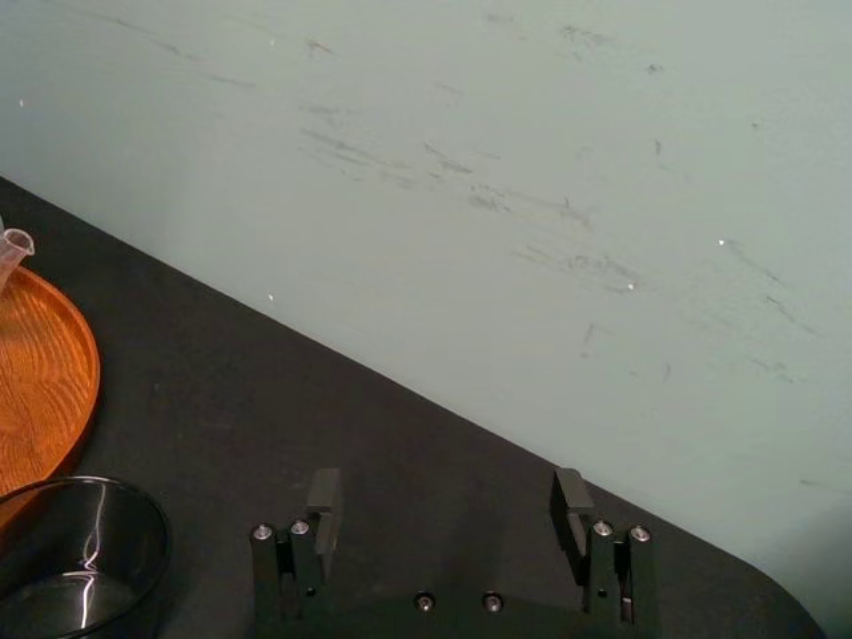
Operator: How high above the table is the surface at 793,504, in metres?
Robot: 0.057 metres
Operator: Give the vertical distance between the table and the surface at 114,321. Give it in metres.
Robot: 0.000 metres
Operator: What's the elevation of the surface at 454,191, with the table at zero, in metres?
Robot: 0.164 metres
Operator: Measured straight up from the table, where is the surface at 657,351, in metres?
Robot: 0.119 metres
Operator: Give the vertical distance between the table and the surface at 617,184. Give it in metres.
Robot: 0.213 metres
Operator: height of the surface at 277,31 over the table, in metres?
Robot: 0.217 metres
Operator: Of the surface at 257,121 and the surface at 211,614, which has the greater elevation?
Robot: the surface at 257,121
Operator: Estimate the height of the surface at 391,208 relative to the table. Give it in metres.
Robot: 0.132 metres
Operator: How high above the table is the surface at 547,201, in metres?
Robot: 0.184 metres
